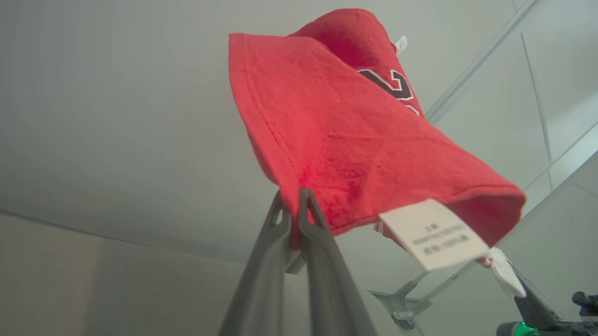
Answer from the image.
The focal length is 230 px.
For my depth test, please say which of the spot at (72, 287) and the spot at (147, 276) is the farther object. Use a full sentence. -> Between the spot at (72, 287) and the spot at (147, 276), the greater distance from the camera belongs to the spot at (147, 276).
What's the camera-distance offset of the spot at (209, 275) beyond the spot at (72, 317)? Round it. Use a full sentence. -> The range offset of the spot at (209, 275) beyond the spot at (72, 317) is 5 in.
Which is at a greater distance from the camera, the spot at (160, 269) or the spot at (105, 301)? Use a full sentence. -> Comparing how far the spot at (160, 269) and the spot at (105, 301) are from the camera, the farther is the spot at (160, 269).
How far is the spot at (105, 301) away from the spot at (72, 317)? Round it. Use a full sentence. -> distance from the spot at (105, 301) to the spot at (72, 317) is roughly 1 in
